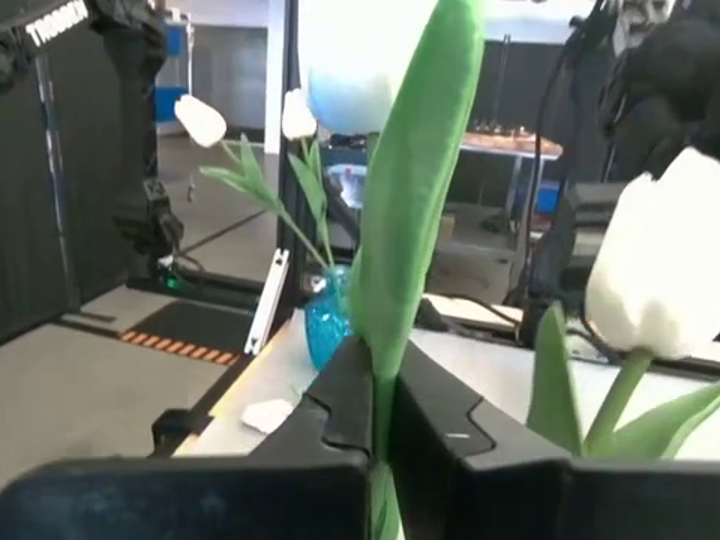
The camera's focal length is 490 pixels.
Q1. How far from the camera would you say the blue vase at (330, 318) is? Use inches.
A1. 21.9 in.

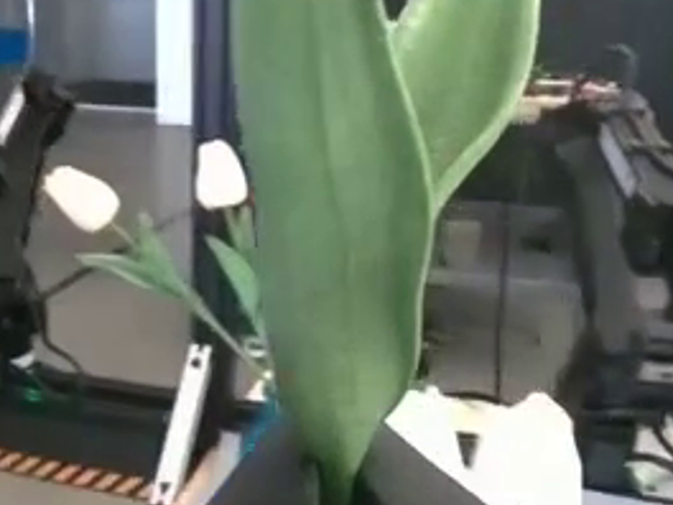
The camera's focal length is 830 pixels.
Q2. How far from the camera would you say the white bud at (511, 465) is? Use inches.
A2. 8.4 in.

